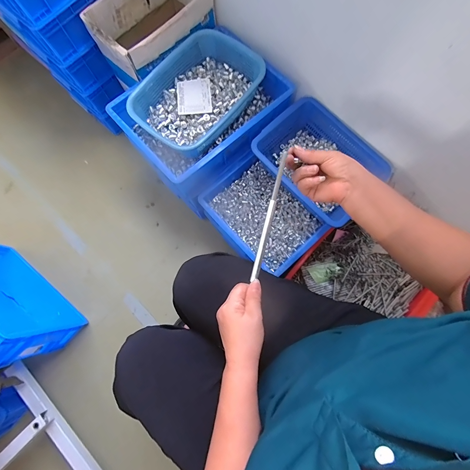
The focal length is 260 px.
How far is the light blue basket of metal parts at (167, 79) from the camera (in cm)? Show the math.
Edge pixels: (153, 137), (245, 45)
Physical size ≈ 34.9 cm
Size in pixels = √((245 - 153)² + (137 - 45)²) = 130 px
Distance = focal length × physical size / size in pixels = 260 × 34.9 / 130 = 69.8 cm
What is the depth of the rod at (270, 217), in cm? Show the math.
Edge pixels: (286, 151), (253, 281)
Physical size ≈ 20.5 cm
Size in pixels = √((286 - 253)² + (281 - 151)²) = 134 px
Distance = focal length × physical size / size in pixels = 260 × 20.5 / 134 = 39.8 cm
